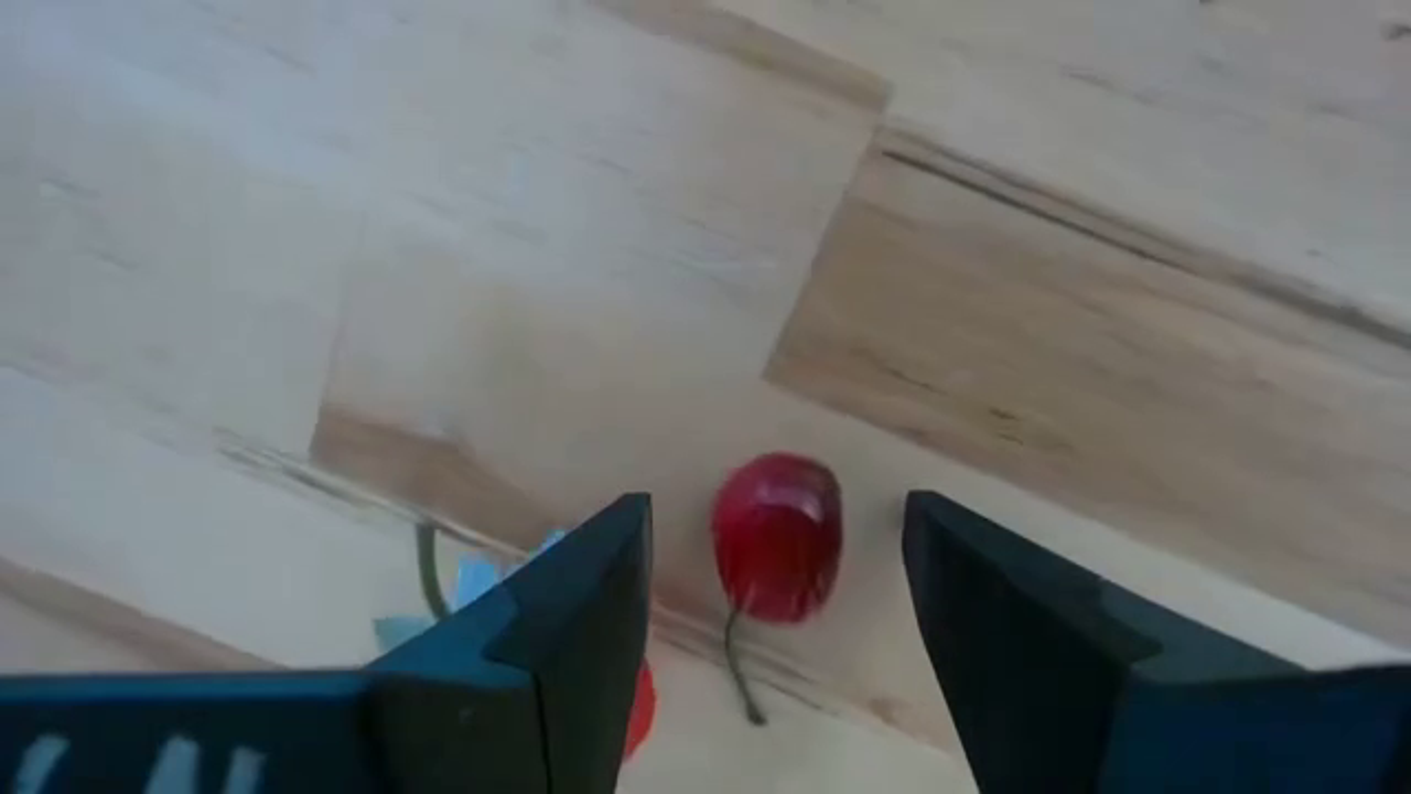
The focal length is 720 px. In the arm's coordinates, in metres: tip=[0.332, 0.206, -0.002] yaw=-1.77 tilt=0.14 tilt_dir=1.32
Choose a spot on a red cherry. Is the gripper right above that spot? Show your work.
Red cherry: pixel (777, 532)
Where the gripper would land: (783, 524)
Offset right in the picture ≈ -0.001 m
Offset up in the picture ≈ 0.006 m
Picture right, in the arm's axes = (cos(yaw), sin(yaw)) = (cos(-1.77), sin(-1.77)) = (-0.198, -0.980)
Picture up, in the arm's axes = (-sin(yaw), cos(yaw)) = (0.980, -0.198)
Move = offset right × picture right + offset up × picture up = -0.001 × (-0.198, -0.980) + 0.006 × (0.980, -0.198) = (0.006, 0.000) m
New position = tip + move = (0.332, 0.206) + (0.006, 0.000) = (0.338, 0.206) m
Distance to move = √(0.006² + 0.000²) = 0.006 m
Lined up (within 0.02 m)? 0.006 < 0.02, so yes
